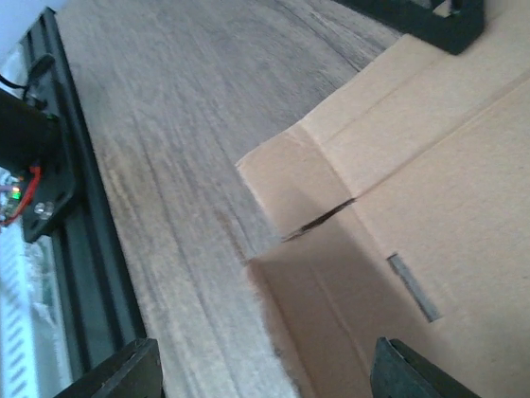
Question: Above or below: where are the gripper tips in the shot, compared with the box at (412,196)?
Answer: In the shot, the gripper tips are below the box at (412,196).

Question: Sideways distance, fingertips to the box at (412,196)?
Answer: About 6.2 cm to the right, I think.

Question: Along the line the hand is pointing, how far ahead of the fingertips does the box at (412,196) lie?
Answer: Something like 7.6 cm.

